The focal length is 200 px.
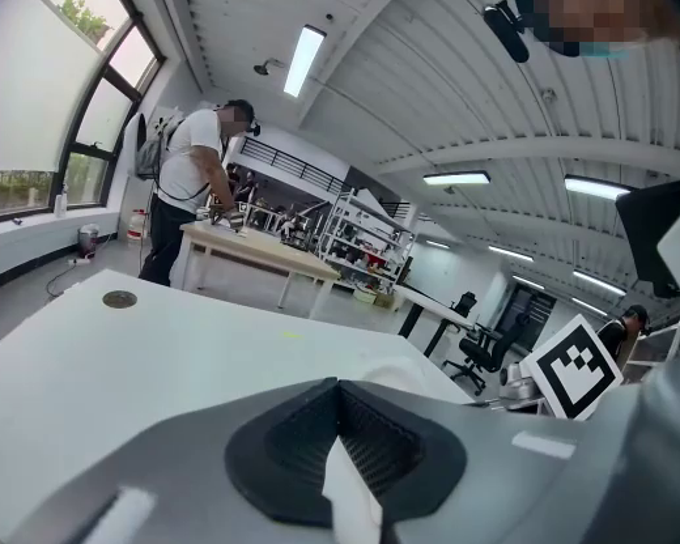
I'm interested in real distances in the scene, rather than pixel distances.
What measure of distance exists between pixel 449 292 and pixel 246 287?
16.425 feet

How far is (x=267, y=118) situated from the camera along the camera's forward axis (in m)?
3.019

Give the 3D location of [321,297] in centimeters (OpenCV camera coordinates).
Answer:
(-12.9, 17.4, 133.2)

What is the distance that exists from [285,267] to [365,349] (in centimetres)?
84.1

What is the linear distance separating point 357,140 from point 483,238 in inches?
159.66

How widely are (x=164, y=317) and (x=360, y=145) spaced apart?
13.718 ft

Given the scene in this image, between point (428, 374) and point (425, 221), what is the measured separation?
18.361ft

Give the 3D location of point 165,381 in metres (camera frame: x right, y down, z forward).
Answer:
(-0.191, 0.117, 0.152)

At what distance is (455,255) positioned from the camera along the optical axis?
510.4 cm

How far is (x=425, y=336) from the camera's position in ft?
11.026

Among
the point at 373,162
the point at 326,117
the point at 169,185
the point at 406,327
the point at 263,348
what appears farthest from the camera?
the point at 373,162

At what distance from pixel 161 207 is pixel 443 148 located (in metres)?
3.316

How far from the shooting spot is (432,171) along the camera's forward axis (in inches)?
127.51

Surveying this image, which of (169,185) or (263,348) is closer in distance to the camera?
(263,348)

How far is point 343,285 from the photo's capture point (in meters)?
4.296

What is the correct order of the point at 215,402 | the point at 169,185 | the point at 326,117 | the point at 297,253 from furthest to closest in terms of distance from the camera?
the point at 326,117, the point at 297,253, the point at 169,185, the point at 215,402

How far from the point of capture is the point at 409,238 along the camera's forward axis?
4.354m

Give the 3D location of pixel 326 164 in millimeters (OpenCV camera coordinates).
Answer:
(-352, -2899, 4962)

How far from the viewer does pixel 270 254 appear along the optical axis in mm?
1080

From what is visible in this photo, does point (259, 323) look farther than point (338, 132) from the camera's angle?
No

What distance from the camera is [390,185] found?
4.210 meters

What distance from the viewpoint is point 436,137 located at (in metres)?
2.339

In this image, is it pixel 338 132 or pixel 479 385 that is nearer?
pixel 479 385
